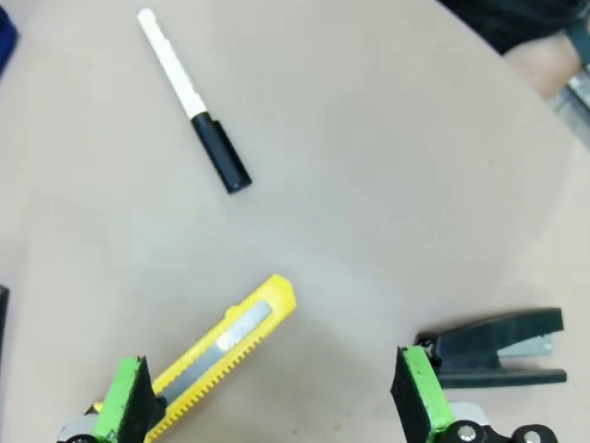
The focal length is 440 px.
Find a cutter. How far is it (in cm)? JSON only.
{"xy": [221, 358], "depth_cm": 23.9}
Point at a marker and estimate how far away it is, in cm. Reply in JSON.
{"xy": [192, 99], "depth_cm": 25.1}
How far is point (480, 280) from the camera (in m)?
0.266
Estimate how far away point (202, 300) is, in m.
0.245
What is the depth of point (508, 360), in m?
0.258
